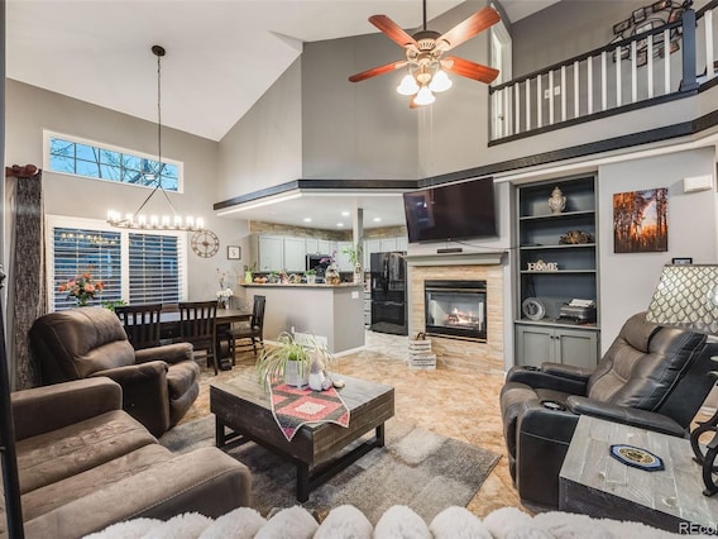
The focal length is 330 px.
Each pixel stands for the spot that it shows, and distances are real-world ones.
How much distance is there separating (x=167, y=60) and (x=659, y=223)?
6.13m

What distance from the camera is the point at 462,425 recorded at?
2.83m

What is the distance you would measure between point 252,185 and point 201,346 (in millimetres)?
2738

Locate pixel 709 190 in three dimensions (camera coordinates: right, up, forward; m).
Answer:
(3.12, 0.70, 3.00)

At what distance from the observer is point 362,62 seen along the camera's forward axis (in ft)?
15.5

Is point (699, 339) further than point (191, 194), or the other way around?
point (191, 194)

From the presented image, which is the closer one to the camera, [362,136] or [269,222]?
[362,136]

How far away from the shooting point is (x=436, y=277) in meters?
4.72

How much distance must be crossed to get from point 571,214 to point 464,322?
183 cm

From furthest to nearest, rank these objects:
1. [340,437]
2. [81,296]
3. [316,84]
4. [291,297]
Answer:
[291,297]
[316,84]
[81,296]
[340,437]

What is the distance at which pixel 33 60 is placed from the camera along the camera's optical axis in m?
4.17

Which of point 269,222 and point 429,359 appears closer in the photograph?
point 429,359

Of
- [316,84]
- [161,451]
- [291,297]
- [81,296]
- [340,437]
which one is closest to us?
[161,451]

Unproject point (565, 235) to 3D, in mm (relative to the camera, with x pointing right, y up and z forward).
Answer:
(2462, 399, 4015)

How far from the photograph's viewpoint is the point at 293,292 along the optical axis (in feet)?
18.5

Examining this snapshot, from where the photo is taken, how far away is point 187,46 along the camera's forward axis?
14.3 ft

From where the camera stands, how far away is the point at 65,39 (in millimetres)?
4018

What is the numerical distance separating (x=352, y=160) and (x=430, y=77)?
214 cm

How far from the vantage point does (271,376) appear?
2.44 m

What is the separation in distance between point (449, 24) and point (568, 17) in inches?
65.6

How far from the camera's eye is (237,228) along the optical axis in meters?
6.60

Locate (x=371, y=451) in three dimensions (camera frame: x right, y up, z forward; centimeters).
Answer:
(8, -129, 239)

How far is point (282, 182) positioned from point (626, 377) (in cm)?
445
